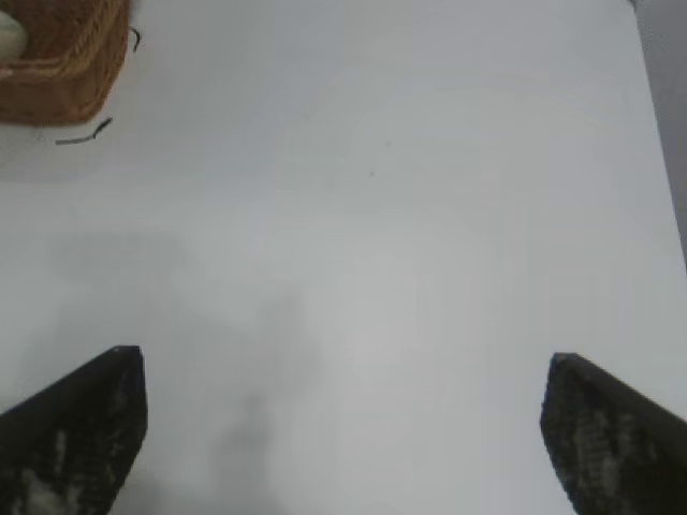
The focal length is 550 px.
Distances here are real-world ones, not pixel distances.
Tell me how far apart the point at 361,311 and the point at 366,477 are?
0.357 ft

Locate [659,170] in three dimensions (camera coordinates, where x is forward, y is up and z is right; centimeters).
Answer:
(47.6, 6.5, 26.8)

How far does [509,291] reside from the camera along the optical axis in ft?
1.307

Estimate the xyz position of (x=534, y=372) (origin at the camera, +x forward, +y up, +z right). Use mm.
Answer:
(362, -83, 122)

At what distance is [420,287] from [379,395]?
0.288ft

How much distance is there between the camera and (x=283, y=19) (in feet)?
1.890

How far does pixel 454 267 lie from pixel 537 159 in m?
0.143

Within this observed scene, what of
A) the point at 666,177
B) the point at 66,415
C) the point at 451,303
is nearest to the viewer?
the point at 66,415

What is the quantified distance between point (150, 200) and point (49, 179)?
8.3 cm

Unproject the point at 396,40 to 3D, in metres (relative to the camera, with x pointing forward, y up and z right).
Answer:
(0.566, 0.210, 0.051)

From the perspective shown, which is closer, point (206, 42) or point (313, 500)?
point (313, 500)

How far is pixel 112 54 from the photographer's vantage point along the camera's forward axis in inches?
18.81

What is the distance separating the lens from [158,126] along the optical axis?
1.573 feet

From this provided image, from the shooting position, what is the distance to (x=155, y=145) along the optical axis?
0.466 metres

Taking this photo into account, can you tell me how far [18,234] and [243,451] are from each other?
23.7cm

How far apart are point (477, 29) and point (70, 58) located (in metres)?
0.392

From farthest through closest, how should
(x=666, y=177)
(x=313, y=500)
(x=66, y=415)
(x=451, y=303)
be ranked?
1. (x=666, y=177)
2. (x=451, y=303)
3. (x=313, y=500)
4. (x=66, y=415)

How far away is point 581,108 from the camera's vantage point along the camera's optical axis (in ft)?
1.698

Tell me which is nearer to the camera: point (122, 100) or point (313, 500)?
point (313, 500)

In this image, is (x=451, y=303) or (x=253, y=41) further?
(x=253, y=41)

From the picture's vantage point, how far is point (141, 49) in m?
0.537

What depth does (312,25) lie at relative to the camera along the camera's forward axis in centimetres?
57.4

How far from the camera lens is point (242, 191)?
44.3 cm
